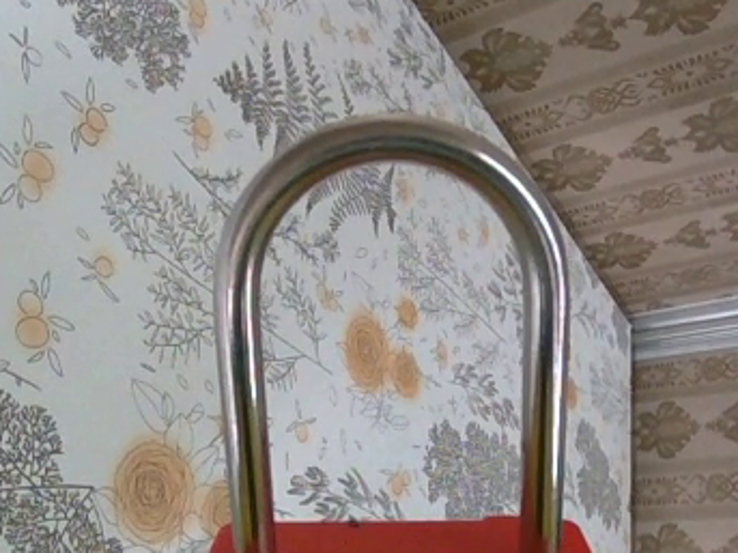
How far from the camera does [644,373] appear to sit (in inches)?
37.86

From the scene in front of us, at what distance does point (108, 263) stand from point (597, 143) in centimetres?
52.4

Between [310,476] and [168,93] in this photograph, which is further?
[310,476]

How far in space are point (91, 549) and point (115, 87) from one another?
0.599 ft

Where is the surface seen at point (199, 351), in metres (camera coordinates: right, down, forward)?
(-0.072, 0.033, 0.359)

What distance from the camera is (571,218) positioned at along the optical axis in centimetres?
83.6

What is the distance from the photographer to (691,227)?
0.821 metres

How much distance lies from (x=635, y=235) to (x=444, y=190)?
33.5 cm

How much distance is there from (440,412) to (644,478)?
0.468 meters

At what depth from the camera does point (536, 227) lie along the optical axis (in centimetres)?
7.9

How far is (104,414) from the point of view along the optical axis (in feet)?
1.023

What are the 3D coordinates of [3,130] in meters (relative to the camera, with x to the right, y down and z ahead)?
(-0.127, -0.050, 0.302)

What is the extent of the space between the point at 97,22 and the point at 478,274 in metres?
0.342

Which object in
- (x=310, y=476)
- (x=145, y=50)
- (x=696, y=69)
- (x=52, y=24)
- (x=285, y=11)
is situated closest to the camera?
(x=52, y=24)

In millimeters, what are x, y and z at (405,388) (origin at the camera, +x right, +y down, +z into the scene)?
(22, 67, 498)

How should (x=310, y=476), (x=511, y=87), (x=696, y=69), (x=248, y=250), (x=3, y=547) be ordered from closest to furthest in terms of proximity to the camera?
(x=248, y=250) → (x=3, y=547) → (x=310, y=476) → (x=696, y=69) → (x=511, y=87)

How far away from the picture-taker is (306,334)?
0.425 meters

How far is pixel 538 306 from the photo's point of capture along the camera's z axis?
8.1 centimetres

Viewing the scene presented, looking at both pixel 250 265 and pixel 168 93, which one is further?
pixel 168 93

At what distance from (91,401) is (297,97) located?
8.60 inches

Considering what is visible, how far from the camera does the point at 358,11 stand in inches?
21.13

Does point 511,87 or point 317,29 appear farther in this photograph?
point 511,87

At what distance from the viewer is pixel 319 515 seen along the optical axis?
1.328ft
